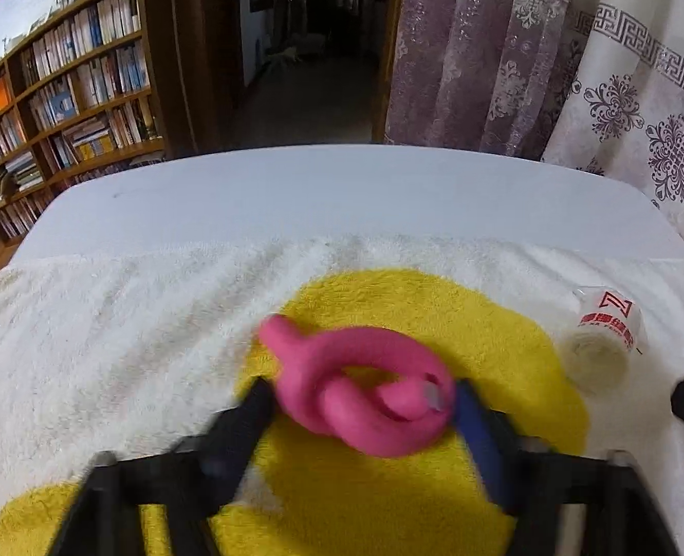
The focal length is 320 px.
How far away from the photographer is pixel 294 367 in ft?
0.323

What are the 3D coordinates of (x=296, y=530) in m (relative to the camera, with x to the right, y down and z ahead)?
(-0.017, 0.087, 0.083)

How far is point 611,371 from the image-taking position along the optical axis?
0.098 meters

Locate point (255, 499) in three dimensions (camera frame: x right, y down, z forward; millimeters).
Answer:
(-33, 78, 90)

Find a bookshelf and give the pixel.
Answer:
(60,107)

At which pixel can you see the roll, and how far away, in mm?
(605, 343), 98 mm

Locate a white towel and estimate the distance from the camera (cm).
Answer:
(127, 328), 13.6 cm

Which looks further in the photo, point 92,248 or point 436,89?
point 436,89

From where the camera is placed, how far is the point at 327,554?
77 mm

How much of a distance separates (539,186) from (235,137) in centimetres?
172.8

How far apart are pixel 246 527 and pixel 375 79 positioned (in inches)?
124.18

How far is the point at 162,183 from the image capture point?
237mm

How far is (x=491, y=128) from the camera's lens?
397 mm

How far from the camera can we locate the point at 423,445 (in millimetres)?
93

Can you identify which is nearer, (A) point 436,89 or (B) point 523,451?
(B) point 523,451

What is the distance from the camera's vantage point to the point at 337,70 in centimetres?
275.4

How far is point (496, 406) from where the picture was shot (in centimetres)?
11.3

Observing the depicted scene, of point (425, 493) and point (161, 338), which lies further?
point (161, 338)

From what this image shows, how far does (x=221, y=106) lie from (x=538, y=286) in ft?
5.153

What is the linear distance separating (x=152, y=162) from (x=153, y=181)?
1.205 metres
